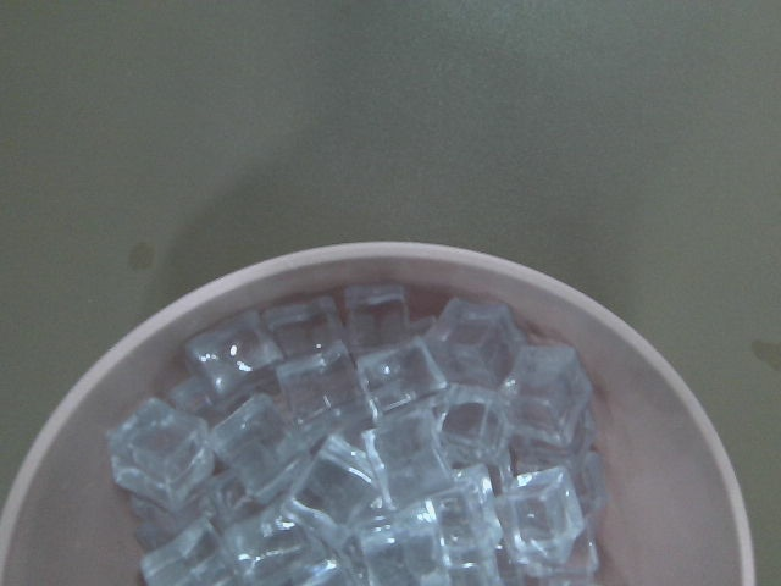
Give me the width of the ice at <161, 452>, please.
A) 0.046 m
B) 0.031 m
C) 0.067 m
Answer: B
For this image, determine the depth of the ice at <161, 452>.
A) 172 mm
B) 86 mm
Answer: A
